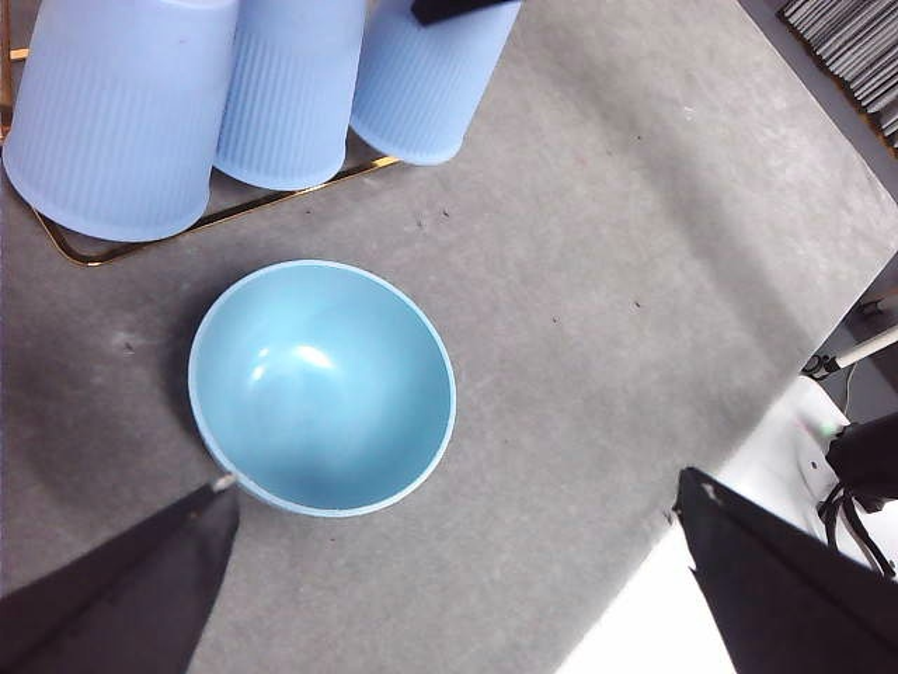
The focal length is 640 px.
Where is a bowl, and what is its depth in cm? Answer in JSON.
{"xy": [323, 385], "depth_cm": 32.9}
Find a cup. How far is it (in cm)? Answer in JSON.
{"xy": [114, 136], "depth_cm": 24.2}
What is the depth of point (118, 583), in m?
0.086
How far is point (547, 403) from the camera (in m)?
0.408
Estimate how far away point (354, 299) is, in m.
0.322
